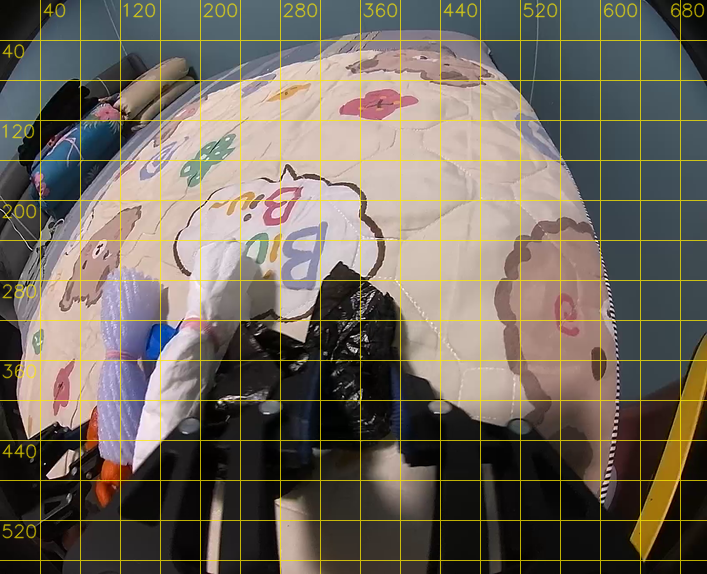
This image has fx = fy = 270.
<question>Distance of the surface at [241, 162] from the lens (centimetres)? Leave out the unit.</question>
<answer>25.9</answer>
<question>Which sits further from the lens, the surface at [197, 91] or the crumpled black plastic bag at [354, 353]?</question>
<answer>surface at [197, 91]</answer>
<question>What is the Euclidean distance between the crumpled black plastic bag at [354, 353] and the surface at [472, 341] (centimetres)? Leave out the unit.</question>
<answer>5.6</answer>
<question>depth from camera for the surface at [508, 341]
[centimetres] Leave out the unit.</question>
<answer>11.2</answer>
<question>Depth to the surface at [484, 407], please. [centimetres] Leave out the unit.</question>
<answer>10.1</answer>
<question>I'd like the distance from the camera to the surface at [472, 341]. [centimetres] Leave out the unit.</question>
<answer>11.8</answer>
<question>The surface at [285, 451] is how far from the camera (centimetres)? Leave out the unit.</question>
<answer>6.2</answer>
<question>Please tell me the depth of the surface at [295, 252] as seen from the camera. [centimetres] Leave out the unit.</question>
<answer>17.1</answer>
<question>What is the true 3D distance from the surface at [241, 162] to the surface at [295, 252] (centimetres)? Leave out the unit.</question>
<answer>16.9</answer>
